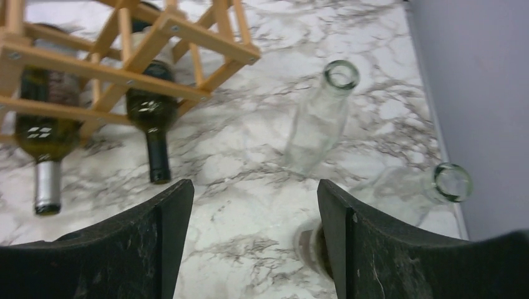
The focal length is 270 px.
> Of the wooden wine rack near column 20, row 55 and the wine bottle near column 47, row 135, which do my fingertips lie closer to? Reply in plain English.
My pick is the wooden wine rack.
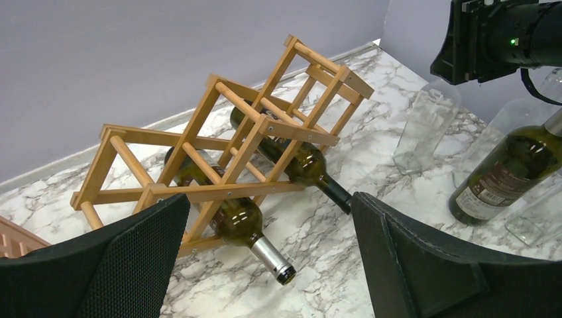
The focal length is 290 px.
> Of the wooden wine rack near column 338, row 86 and the wine bottle near column 523, row 159, which do my fingertips lie closer to? Reply in plain English.
My pick is the wooden wine rack.
